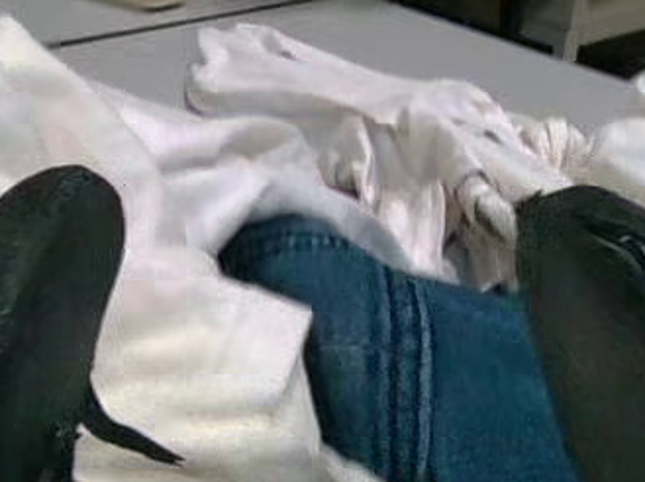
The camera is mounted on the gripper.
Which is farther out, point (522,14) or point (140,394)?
point (522,14)
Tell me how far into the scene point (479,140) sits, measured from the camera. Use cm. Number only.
34.4
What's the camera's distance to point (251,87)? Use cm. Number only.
44.8
